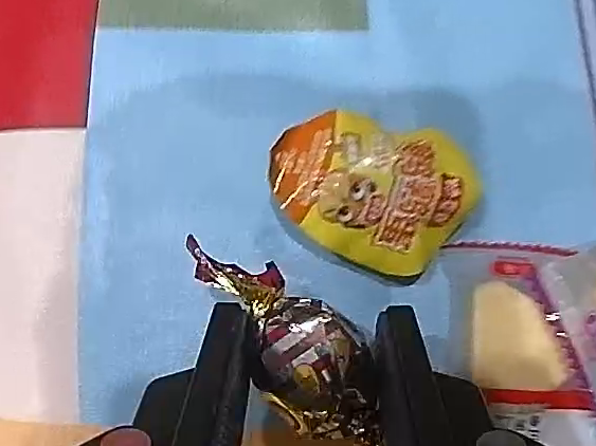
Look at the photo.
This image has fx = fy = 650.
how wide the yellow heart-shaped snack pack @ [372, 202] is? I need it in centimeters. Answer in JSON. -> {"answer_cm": 3.1}
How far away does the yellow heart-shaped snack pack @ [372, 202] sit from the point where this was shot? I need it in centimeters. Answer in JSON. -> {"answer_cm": 14.1}
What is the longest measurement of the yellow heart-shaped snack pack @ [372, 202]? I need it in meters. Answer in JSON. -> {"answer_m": 0.046}
